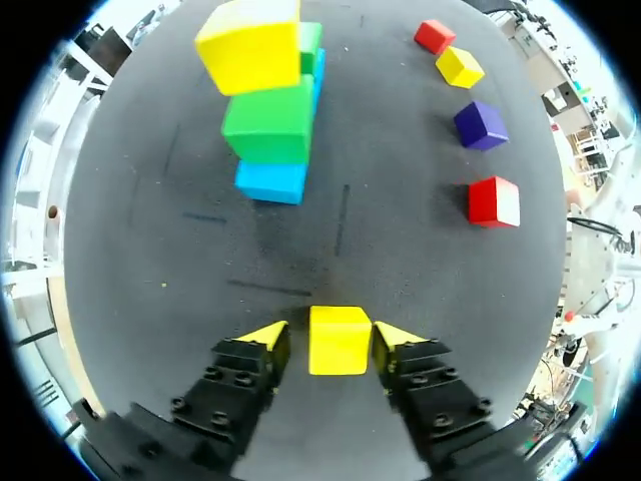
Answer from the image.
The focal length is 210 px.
(1) Say the depth of the spot at [196, 135].
Solution: The distance between the lens and the spot at [196, 135] is 4.4 in.
(2) The spot at [370, 274] to the loose yellow cube at [340, 342], how far?
Solution: Between the spot at [370, 274] and the loose yellow cube at [340, 342], the distance is 1.9 in.
(3) Where along the depth axis is the loose yellow cube at [340, 342], counting from the camera?
Solution: The range from the camera to the loose yellow cube at [340, 342] is 3.6 in.
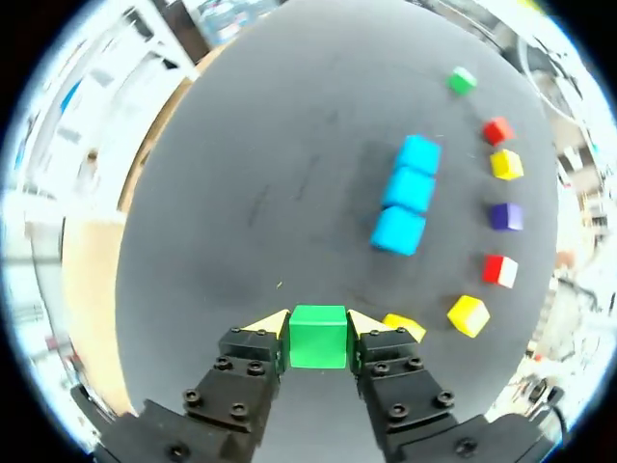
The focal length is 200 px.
(4) Say the depth of the green cube at [318, 340].
Solution: The distance between the lens and the green cube at [318, 340] is 3.6 in.
(5) The spot at [203, 293] to the green cube at [318, 340], how far?
Solution: Between the spot at [203, 293] and the green cube at [318, 340], the distance is 5.8 in.
(6) Where along the depth axis is the spot at [243, 99], counting from the camera?
Solution: The range from the camera to the spot at [243, 99] is 7.3 in.
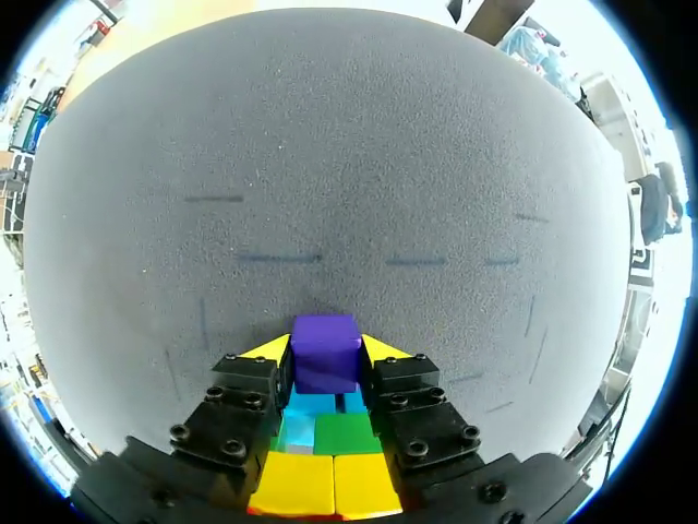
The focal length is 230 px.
(7) Say the depth of the purple cube at [325, 366].
Solution: The distance between the lens and the purple cube at [325, 366] is 3.5 in.
(8) The spot at [242, 350] to the purple cube at [325, 366], how far?
Solution: Between the spot at [242, 350] and the purple cube at [325, 366], the distance is 2.3 in.
(9) Where along the depth axis is the spot at [319, 187], counting from the camera?
Solution: The range from the camera to the spot at [319, 187] is 4.6 in.
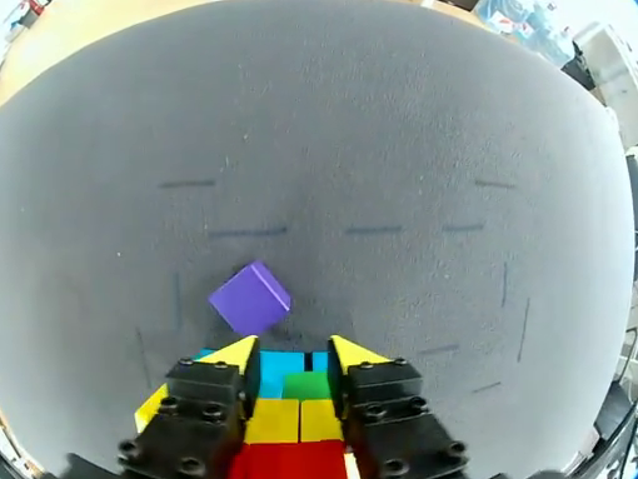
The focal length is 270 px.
(10) Say the depth of the spot at [229, 399].
Solution: The distance between the lens and the spot at [229, 399] is 2.5 in.
(11) The spot at [123, 125] to the purple cube at [249, 299], how far?
Solution: Between the spot at [123, 125] and the purple cube at [249, 299], the distance is 6.6 in.
(12) Where along the depth axis is the spot at [183, 185], counting from the camera?
Solution: The range from the camera to the spot at [183, 185] is 6.0 in.
